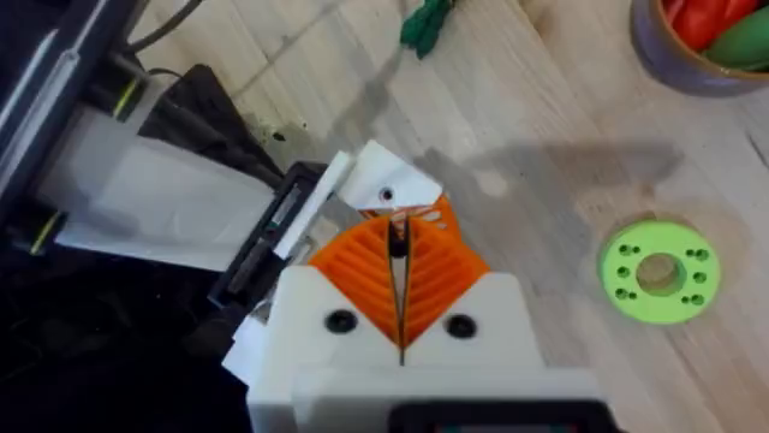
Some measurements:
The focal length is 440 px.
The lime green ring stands 2.1 centimeters high.
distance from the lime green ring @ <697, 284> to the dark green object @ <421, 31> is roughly 31.6 centimeters
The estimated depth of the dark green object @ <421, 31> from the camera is 39.0 centimeters.
